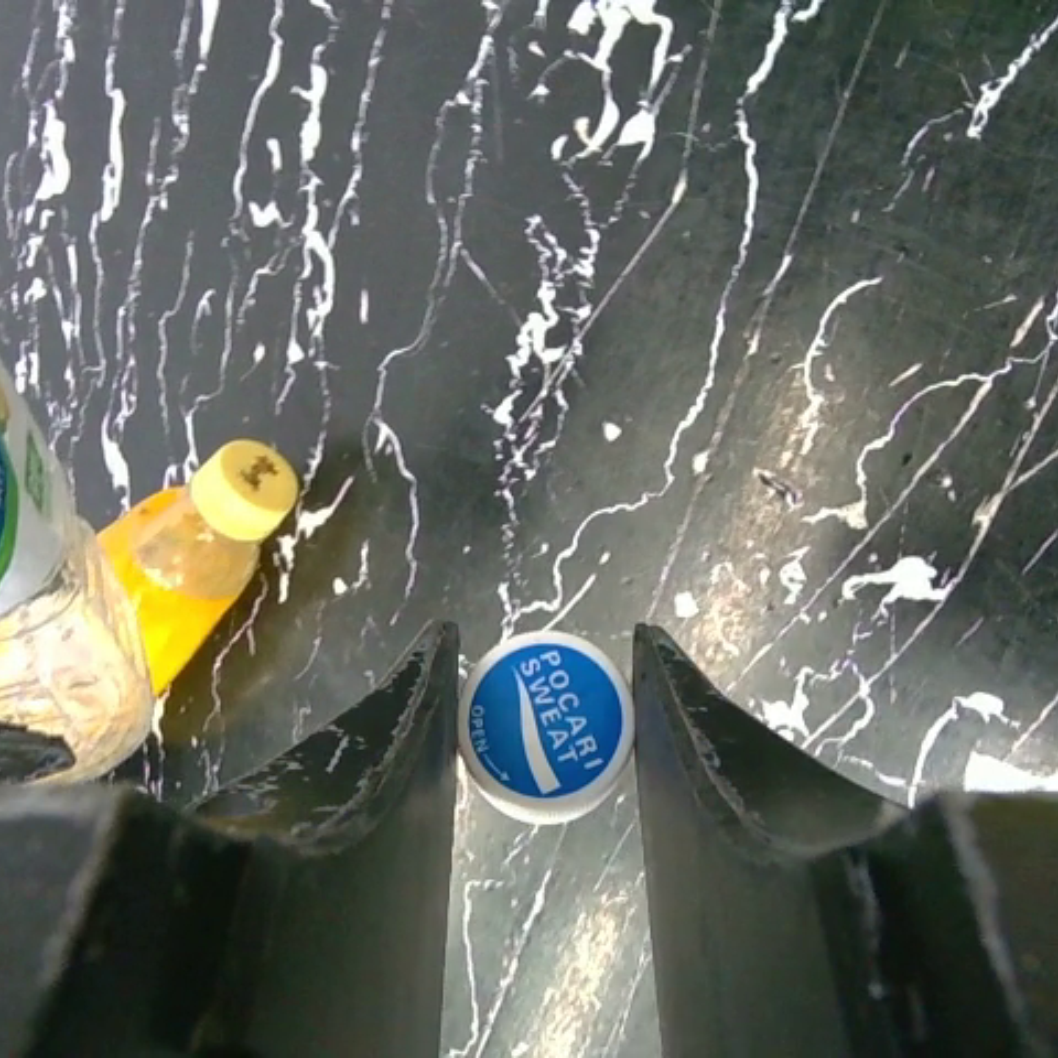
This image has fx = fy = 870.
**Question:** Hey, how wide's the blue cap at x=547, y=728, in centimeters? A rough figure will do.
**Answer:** roughly 2 cm

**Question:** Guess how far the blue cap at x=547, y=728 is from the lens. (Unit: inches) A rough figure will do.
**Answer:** roughly 5 in

